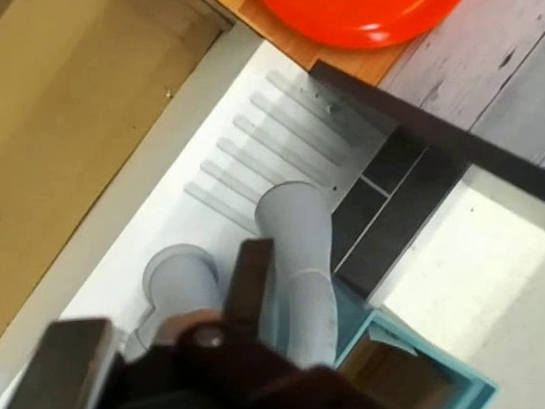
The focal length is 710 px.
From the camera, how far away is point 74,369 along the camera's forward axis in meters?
0.106

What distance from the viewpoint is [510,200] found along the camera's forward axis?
1.078 ft

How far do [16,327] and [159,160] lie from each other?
7.15 inches

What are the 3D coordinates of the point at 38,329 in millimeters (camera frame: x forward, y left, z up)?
(513, 160, -86)

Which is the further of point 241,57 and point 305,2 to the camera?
point 241,57

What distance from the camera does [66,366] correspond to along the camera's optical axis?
0.107 m

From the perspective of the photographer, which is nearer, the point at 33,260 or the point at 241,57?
the point at 241,57

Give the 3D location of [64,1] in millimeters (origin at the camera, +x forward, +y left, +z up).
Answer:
(503, 142, 140)

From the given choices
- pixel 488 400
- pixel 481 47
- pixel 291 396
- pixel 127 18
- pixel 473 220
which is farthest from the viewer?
pixel 473 220

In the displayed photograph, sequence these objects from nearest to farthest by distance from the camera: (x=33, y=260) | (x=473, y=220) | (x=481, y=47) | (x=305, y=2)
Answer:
(x=481, y=47) < (x=305, y=2) < (x=33, y=260) < (x=473, y=220)

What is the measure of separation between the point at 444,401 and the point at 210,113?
22.9 centimetres

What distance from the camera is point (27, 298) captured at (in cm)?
58.0

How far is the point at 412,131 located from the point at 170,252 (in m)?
0.207

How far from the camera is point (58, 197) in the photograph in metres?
0.558

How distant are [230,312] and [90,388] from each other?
0.090ft

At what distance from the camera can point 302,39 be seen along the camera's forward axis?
45.7 centimetres

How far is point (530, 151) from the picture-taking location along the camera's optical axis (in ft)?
1.078

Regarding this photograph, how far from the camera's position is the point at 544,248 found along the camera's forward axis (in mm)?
1283

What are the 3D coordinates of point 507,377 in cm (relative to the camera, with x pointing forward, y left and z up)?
(136.1, -46.2, -34.0)

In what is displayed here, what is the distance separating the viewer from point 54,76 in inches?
20.58

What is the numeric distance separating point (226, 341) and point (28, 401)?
29 mm

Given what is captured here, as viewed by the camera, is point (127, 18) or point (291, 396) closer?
point (291, 396)
